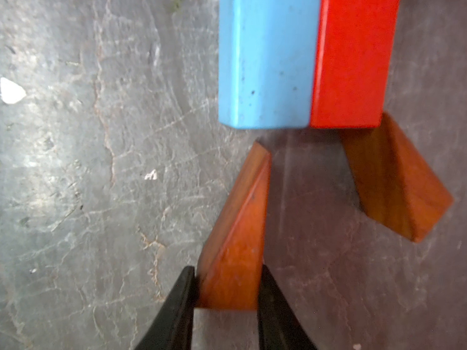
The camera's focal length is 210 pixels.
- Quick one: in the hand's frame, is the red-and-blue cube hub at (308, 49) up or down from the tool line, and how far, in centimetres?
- up: 8.7 cm
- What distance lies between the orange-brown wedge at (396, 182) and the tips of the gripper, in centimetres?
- 8.7 cm
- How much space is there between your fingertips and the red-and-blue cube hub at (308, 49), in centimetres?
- 9.2 cm
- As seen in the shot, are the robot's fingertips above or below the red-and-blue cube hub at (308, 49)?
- below
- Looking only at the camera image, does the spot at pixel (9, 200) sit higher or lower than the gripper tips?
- higher
